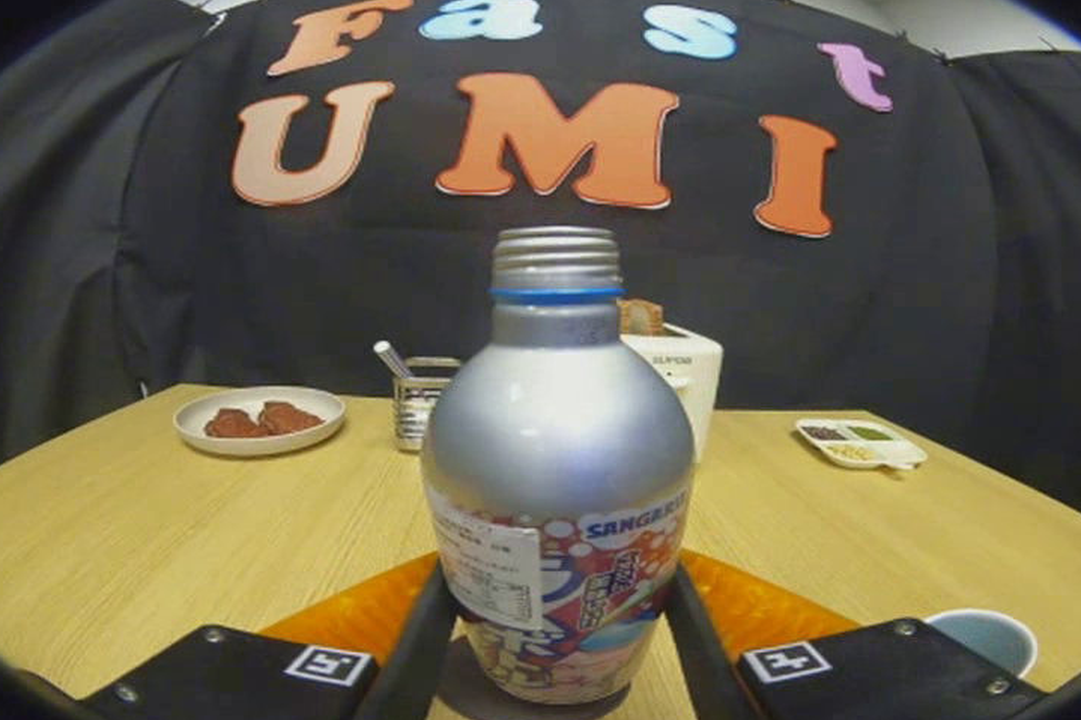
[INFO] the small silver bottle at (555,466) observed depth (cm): 9
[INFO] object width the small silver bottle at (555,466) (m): 0.06
